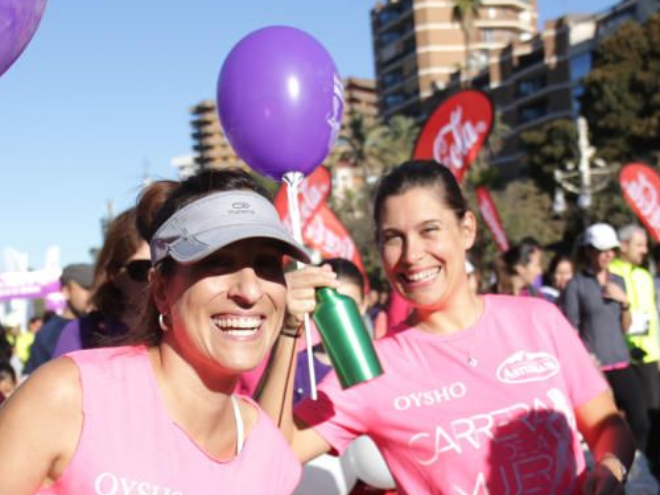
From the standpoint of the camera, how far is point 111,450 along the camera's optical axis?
1.87 metres

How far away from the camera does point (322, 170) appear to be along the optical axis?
1023 cm

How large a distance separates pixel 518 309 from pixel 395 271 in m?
0.35

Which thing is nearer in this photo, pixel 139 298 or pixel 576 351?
pixel 576 351

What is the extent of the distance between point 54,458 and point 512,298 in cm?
143

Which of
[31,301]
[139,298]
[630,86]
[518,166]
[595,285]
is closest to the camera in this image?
[139,298]

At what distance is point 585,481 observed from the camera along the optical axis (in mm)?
2394

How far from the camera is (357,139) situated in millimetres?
79622

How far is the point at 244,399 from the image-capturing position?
2.31 m

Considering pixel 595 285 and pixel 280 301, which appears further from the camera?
pixel 595 285

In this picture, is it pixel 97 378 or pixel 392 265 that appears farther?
pixel 392 265

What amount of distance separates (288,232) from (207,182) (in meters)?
0.25

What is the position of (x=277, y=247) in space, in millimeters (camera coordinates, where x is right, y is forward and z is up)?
(-112, 2092, -1)

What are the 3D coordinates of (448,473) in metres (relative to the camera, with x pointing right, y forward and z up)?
(0.30, 2.46, -0.57)

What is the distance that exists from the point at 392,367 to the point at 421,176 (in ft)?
1.76

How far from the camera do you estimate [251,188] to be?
7.33 ft

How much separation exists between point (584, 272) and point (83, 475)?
6699 mm

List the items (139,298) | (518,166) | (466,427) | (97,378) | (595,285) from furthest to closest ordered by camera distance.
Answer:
(518,166) → (595,285) → (139,298) → (466,427) → (97,378)

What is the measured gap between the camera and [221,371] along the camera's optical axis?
2038 millimetres

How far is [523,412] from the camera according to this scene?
2497mm

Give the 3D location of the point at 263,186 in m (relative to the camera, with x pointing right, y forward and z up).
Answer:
(-0.16, 2.38, 0.15)

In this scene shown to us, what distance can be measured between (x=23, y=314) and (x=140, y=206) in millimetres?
26471

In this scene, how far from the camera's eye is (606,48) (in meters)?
43.6
